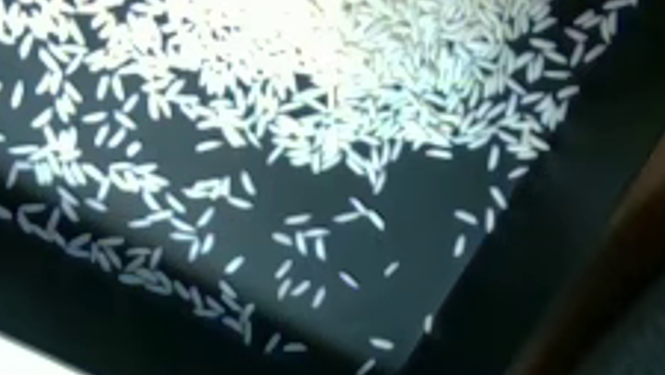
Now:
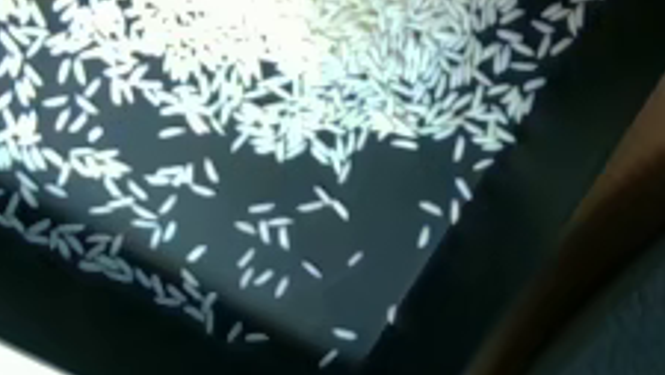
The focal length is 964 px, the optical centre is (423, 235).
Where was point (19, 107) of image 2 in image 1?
[59, 124]
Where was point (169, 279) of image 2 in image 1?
[208, 290]
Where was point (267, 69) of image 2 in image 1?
[302, 82]
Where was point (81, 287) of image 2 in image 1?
[120, 300]
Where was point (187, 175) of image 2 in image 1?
[224, 188]
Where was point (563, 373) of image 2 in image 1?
out of view
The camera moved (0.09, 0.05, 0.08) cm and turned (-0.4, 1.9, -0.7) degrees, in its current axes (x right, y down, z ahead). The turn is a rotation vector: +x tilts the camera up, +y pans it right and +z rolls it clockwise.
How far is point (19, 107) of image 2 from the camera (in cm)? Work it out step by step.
Same point in image 1: (59, 124)
Lens distortion: small
With the camera's turn undone = (59, 124) rotated by (0.4, -1.9, 0.7) degrees = (23, 111)
Disparity in x = 23 − 19 = 4 px, too small to triangulate
Estimated depth ≈ 23.3 cm
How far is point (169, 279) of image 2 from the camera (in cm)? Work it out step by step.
Same point in image 1: (208, 290)
Lens distortion: small
With the camera's turn undone = (208, 290) rotated by (0.4, -1.9, 0.7) degrees = (174, 281)
Disparity in x = 174 − 169 = 5 px, too small to triangulate
Estimated depth ≈ 25.1 cm
